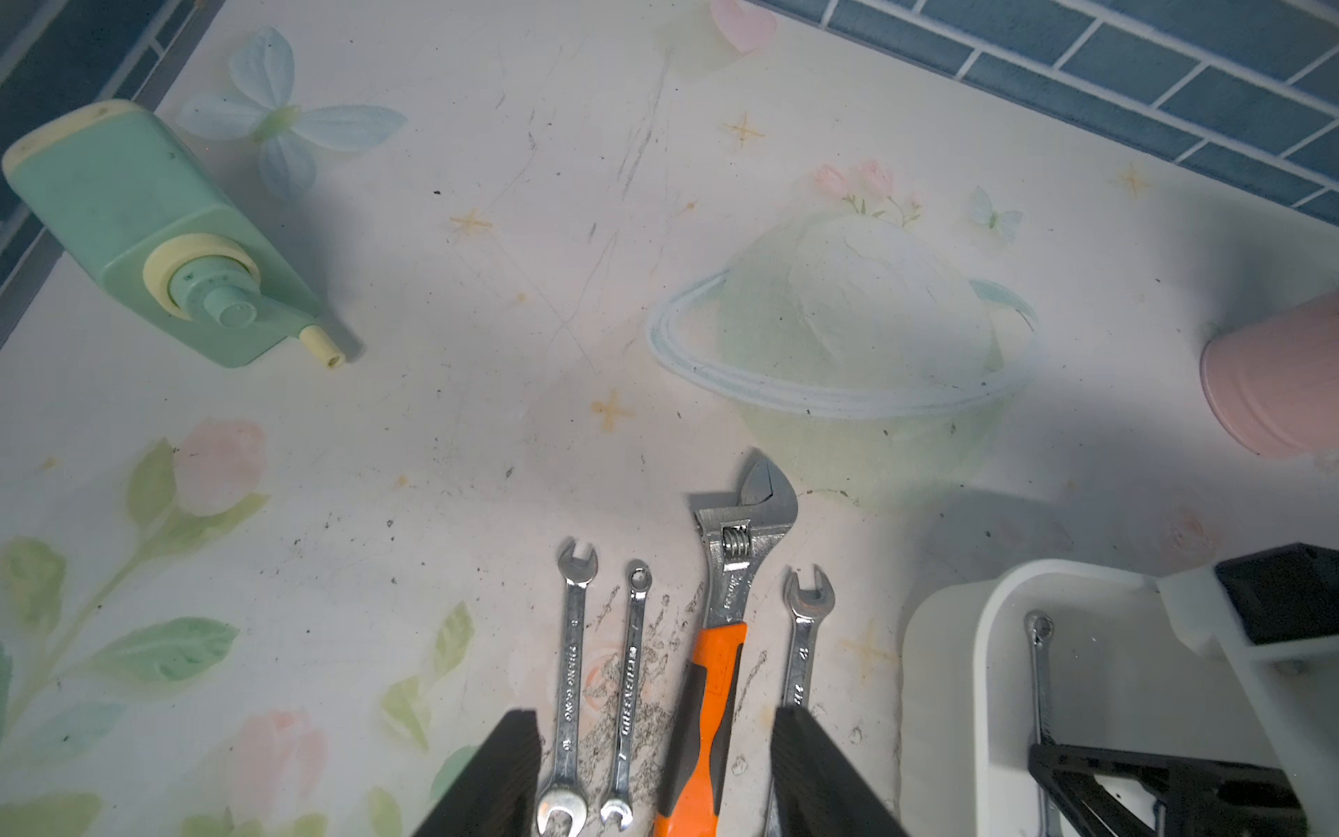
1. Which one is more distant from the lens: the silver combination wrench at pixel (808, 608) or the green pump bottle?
The silver combination wrench.
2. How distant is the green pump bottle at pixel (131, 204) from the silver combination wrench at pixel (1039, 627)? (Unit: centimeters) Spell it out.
Forty-six centimetres.
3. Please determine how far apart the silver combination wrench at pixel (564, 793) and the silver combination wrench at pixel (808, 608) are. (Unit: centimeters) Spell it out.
Fourteen centimetres.
